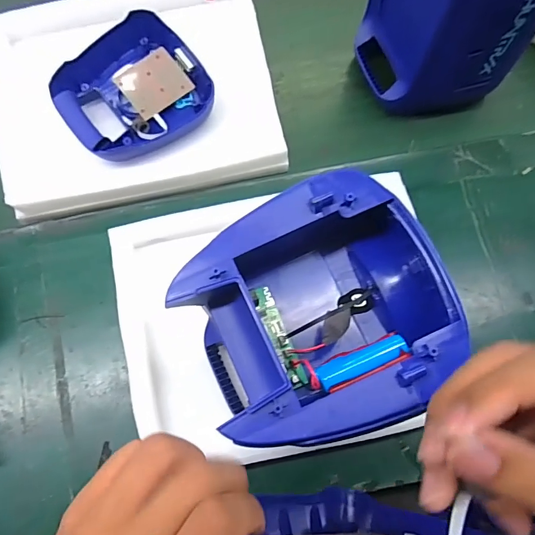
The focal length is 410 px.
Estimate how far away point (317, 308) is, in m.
0.252
